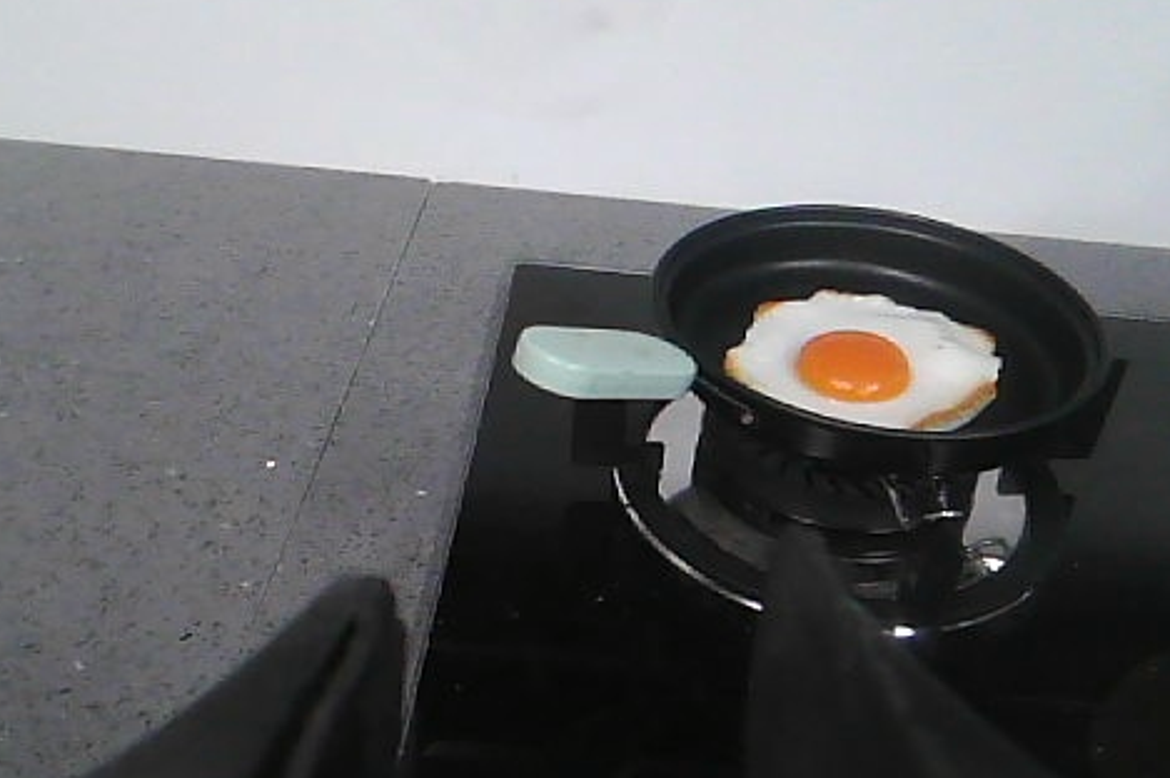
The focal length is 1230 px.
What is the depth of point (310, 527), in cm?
46.2
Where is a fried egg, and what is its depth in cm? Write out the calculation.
Position in the image: (861, 360)
Opposite edges: (748, 329), (993, 391)
Span in the image = √((993 - 748)² + (391 - 329)²) = 253 px
True span ≈ 9.0 cm
Distance from the camera = focal length · true span / span in the image = 1230 · 9.0 / 253 = 43.8 cm
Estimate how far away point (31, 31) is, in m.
0.680
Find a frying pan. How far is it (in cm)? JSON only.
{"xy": [744, 260], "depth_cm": 50.2}
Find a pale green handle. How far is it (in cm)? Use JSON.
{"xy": [580, 365], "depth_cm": 34.9}
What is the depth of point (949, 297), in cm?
49.8
